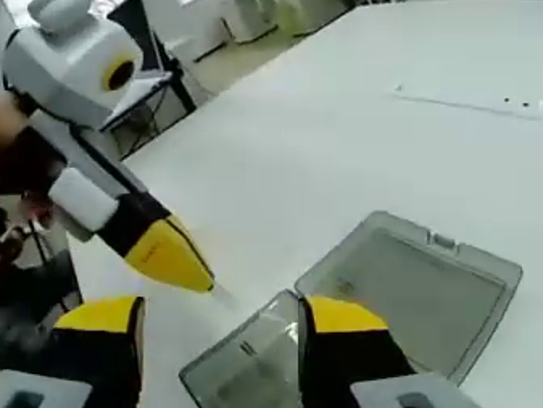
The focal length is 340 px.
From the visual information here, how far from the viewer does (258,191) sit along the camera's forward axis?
480mm

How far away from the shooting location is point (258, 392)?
0.259 meters

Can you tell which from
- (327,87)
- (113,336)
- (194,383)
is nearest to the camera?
(113,336)

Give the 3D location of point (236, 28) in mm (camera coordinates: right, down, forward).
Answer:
(-433, -2427, 4261)

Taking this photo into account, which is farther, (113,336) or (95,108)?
(95,108)

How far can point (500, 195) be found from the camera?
0.308 m

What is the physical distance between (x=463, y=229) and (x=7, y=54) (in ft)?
1.309

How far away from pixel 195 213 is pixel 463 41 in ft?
2.110

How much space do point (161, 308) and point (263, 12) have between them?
4621 millimetres

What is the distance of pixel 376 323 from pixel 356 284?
19.7cm

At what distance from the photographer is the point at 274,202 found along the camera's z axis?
45.0cm

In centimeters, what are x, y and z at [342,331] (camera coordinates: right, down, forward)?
(2.2, 3.8, 9.6)

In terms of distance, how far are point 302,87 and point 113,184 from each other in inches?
24.08

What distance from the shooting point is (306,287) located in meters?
0.290

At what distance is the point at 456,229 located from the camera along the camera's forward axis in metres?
0.307

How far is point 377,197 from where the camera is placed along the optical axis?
0.387 meters

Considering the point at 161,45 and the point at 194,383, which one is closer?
the point at 194,383

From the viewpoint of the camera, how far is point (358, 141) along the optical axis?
481 mm

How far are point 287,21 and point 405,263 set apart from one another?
401.3cm

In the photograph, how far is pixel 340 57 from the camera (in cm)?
76.4

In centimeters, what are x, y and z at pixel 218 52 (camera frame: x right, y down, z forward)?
(-71.0, -212.9, 441.6)

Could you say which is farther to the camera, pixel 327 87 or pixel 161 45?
pixel 161 45

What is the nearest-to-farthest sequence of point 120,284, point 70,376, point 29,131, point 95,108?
point 70,376 < point 29,131 < point 95,108 < point 120,284
